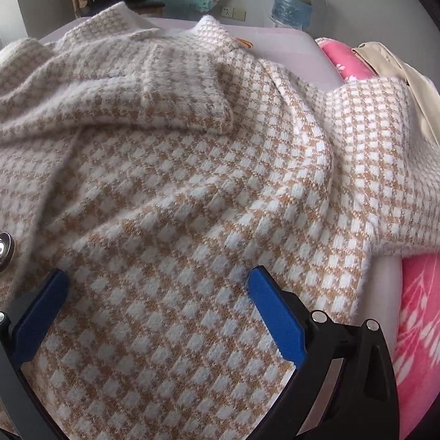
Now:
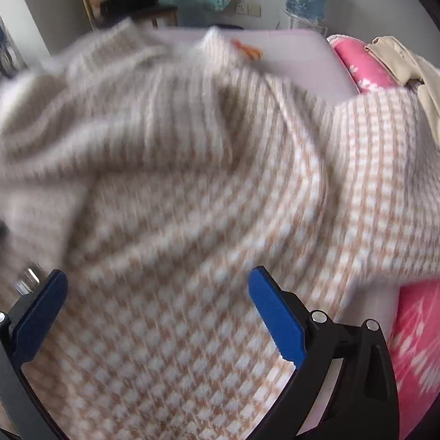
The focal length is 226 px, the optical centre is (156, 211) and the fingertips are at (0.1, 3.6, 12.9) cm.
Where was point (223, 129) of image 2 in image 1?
[223, 97]
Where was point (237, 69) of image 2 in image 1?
[232, 50]
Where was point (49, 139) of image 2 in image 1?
[31, 101]
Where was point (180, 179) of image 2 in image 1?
[178, 142]
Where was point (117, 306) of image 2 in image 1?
[107, 283]
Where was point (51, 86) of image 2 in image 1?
[38, 53]
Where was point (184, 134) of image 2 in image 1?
[183, 98]
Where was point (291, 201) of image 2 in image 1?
[297, 167]
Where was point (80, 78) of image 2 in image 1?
[68, 48]
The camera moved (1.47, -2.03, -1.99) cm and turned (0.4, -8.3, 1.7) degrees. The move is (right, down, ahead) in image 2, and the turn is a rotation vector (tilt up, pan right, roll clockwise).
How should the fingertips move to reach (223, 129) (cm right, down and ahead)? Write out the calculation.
Match in image 1: (223, 97)
Lens distortion: too large to triangulate
Depth by eye ≈ 16.0 cm
Right of the camera ≈ 5.2 cm
Down from the camera ≈ -6.3 cm
From the fingertips = (right, down, depth) - fingertips = (5.2, -6.3, 16.0) - (0.1, 3.6, 12.9) = (5.1, -9.9, 3.1) cm
Between the fingers? no
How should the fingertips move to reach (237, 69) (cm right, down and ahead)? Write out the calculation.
Match in image 1: (232, 50)
Lens distortion: too large to triangulate
Depth by eye ≈ 18.6 cm
Right of the camera ≈ 8.3 cm
Down from the camera ≈ -14.6 cm
From the fingertips = (right, down, depth) - fingertips = (8.3, -14.6, 18.6) - (0.1, 3.6, 12.9) = (8.2, -18.2, 5.7) cm
Between the fingers? no
